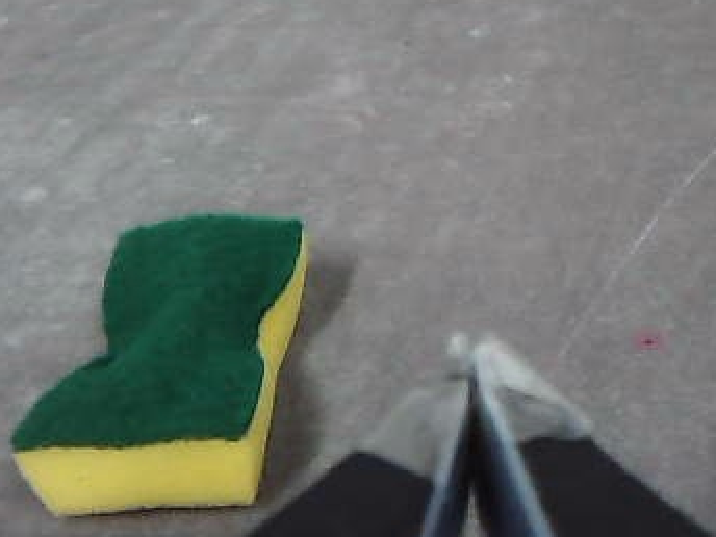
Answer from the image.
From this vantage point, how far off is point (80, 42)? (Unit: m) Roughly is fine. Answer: 0.60 meters
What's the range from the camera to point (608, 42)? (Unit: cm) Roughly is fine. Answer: 48 centimeters
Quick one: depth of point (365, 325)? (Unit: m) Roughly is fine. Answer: 0.33 meters
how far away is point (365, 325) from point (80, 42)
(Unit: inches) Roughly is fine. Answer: 14 inches
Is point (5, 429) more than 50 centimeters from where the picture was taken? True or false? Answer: false
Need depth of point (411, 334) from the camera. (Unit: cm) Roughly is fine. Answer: 33 centimeters
